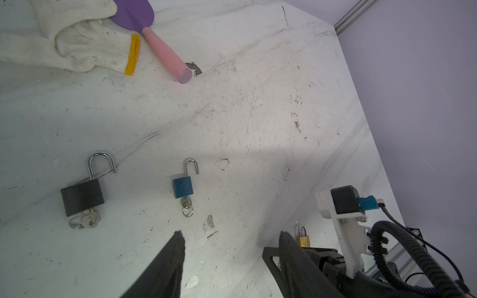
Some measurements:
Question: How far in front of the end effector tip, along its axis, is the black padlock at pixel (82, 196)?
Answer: Roughly 81 mm.

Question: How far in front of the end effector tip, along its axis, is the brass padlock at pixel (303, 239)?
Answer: Roughly 137 mm.

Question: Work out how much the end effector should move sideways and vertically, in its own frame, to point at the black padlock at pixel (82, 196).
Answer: The alignment correction needed for the black padlock at pixel (82, 196) in the gripper's own frame is 163 mm to the left and 39 mm down.

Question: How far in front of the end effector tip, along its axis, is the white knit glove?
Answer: Roughly 196 mm.

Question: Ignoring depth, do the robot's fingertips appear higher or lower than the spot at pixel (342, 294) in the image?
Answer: The robot's fingertips are higher in the image.

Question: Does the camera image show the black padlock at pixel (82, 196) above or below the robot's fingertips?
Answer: In the camera image, the black padlock at pixel (82, 196) is above the robot's fingertips.

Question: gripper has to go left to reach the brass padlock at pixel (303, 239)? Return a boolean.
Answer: false

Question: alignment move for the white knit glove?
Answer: Jog 198 mm to the left and 101 mm up.

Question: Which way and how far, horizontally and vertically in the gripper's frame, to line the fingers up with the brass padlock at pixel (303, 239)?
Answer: In gripper coordinates, pointing the fingers straight at the brass padlock at pixel (303, 239) calls for a shift of 128 mm to the right and 188 mm down.

